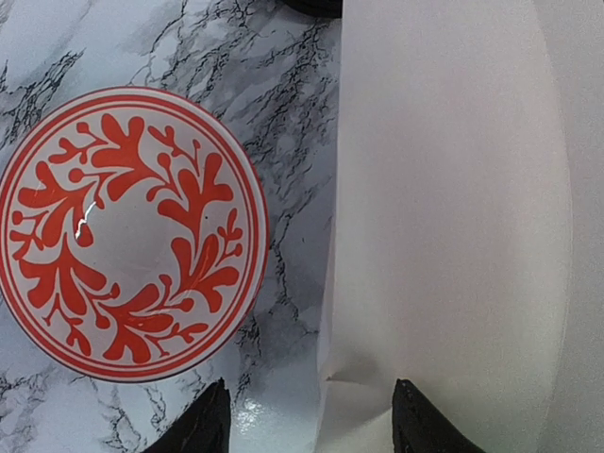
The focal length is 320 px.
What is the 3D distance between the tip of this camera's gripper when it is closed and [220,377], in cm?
9.8

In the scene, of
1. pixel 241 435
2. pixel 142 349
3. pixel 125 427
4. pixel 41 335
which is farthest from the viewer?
pixel 241 435

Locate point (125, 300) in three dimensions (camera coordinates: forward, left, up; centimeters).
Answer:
(13.6, 8.8, -3.3)

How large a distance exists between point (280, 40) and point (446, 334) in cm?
19.9

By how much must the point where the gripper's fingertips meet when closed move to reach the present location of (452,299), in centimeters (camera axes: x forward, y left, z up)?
(0.7, -4.9, 3.0)

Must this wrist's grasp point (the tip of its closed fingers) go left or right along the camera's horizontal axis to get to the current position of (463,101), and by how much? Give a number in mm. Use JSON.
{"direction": "right", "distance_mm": 56}

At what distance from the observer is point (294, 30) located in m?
0.192

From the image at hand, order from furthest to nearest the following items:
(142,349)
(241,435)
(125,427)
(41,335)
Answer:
1. (241,435)
2. (125,427)
3. (142,349)
4. (41,335)

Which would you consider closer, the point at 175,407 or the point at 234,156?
the point at 234,156

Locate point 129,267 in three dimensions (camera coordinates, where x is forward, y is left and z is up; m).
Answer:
(0.141, 0.088, -0.017)

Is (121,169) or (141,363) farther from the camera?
(121,169)

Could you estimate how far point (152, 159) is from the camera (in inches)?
5.41

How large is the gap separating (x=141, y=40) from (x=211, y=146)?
11.0 cm

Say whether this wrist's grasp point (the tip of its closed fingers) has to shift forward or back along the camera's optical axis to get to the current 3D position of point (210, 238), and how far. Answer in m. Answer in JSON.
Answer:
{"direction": "forward", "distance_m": 0.054}

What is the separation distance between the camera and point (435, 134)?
0.104 metres

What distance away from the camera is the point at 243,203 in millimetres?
128

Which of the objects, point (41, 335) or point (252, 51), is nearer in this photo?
point (41, 335)

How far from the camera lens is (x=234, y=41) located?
177 millimetres

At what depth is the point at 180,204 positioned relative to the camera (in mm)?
149

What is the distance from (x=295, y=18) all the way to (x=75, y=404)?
11.46 inches

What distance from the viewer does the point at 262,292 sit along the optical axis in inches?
7.10

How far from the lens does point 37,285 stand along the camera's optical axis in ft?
0.326

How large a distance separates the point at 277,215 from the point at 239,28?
5.04 inches

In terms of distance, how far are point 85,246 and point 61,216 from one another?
19mm

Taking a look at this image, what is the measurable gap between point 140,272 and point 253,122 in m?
0.106

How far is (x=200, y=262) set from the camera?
147 mm

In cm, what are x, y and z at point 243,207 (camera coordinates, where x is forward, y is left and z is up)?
(12.9, 2.7, 1.1)
